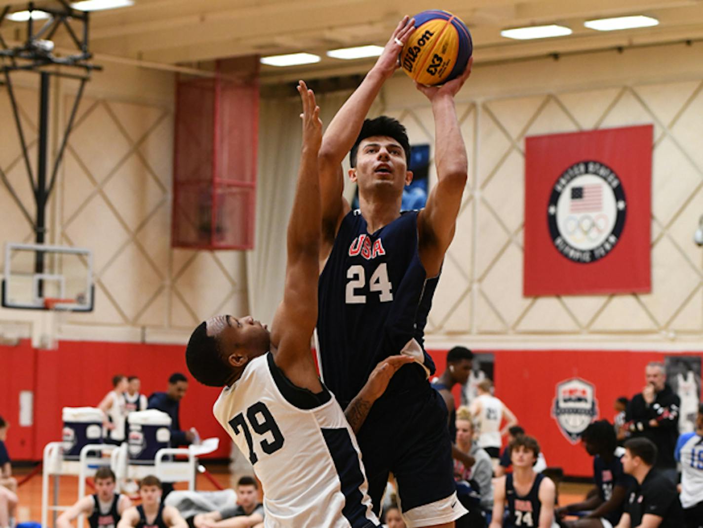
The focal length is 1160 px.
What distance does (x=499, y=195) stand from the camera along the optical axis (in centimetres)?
1700

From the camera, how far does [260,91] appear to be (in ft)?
64.6

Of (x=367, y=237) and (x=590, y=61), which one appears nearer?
(x=367, y=237)

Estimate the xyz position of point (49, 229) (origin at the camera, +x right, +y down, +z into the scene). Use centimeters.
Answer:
(-450, -51, 1727)

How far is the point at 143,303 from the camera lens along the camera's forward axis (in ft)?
60.0

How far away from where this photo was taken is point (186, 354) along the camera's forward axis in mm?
3684

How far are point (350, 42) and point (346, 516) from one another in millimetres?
13518

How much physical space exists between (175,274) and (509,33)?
6698 millimetres

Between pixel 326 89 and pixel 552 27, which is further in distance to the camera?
pixel 326 89

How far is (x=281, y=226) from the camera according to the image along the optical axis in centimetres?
1922

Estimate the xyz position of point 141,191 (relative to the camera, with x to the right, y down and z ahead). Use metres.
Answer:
(-3.31, -1.14, 18.31)

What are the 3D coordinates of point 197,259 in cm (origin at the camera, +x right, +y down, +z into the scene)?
(-251, -8, 1888)

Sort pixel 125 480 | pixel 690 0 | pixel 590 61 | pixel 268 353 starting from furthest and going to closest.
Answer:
pixel 590 61
pixel 690 0
pixel 125 480
pixel 268 353

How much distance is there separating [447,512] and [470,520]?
16.0ft

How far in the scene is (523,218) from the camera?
659 inches

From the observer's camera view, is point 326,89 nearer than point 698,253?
No

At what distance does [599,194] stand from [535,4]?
2828mm

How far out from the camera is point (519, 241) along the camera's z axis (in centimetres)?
1683

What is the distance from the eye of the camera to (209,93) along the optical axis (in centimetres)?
1803

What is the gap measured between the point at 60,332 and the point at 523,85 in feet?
25.4

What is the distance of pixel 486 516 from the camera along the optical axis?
9.57 m

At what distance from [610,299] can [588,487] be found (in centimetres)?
256

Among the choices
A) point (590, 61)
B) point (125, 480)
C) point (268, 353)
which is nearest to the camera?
point (268, 353)
